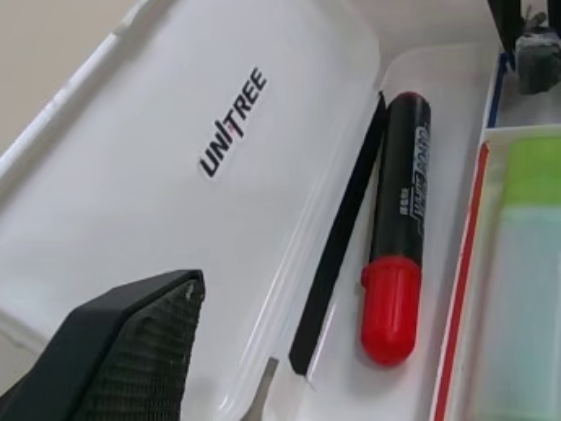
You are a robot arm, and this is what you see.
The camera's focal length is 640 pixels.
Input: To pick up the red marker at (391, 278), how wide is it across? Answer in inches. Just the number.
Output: 0.7
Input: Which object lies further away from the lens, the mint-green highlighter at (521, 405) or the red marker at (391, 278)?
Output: red marker
